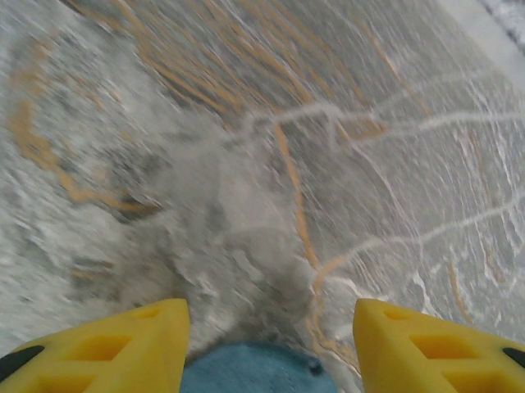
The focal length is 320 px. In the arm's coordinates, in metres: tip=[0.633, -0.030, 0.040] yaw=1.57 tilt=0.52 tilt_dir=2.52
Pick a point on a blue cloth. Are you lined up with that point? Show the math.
Blue cloth: pixel (244, 368)
Where the gripper would land: (260, 305)
Offset right in the picture ≈ -0.005 m
Offset up in the picture ≈ -0.021 m
Picture right, in the arm's axes = (cos(yaw), sin(yaw)) = (cos(1.57), sin(1.57)) = (0.001, 1.000)
Picture up, in the arm's axes = (-sin(yaw), cos(yaw)) = (-1.000, 0.001)
Move = offset right × picture right + offset up × picture up = -0.005 × (0.001, 1.000) + (-0.021) × (-1.000, 0.001) = (0.021, -0.005) m
Target = tip + move = (0.633, -0.030) + (0.021, -0.005) = (0.654, -0.035) m
Distance to move = √(0.021² + (-0.005)²) = 0.022 m
Lined up (within 0.02 m)? 0.022 ≥ 0.02, so no
